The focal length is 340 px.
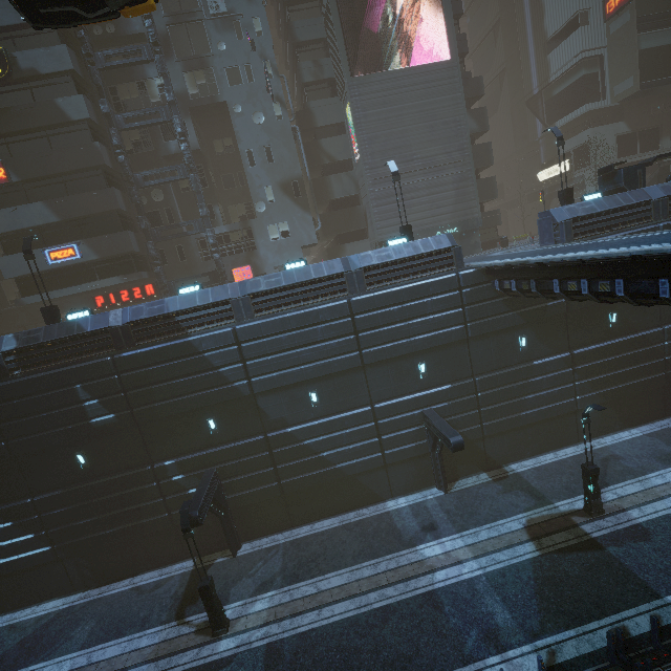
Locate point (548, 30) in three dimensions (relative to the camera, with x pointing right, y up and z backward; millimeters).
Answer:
(24821, 35433, -39031)

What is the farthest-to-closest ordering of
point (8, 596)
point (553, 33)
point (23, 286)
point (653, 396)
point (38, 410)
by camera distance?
1. point (553, 33)
2. point (23, 286)
3. point (653, 396)
4. point (8, 596)
5. point (38, 410)

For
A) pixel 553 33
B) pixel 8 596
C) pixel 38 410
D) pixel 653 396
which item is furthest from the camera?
pixel 553 33

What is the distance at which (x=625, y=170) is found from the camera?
20891mm

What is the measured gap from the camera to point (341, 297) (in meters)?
17.6

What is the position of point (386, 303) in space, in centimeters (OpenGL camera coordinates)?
(266, 167, -1753)

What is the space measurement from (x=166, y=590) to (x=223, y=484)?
5561mm

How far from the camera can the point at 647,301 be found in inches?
413

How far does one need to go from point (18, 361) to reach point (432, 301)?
2089 cm

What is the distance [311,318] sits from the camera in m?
17.2

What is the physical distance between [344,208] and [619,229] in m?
20.0

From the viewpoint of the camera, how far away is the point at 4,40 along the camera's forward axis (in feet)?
71.6

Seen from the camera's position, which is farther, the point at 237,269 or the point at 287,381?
the point at 237,269

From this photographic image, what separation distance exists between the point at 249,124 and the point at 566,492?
32571mm

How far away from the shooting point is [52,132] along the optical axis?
23.0 metres

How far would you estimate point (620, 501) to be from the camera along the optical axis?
15.9 metres

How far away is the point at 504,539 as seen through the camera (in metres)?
15.3

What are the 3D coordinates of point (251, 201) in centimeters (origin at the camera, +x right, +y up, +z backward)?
(-804, 1273, -3195)

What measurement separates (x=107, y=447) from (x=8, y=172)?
67.2 feet

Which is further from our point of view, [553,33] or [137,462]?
[553,33]

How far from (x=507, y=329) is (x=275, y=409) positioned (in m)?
13.6

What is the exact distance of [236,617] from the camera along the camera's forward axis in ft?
48.2
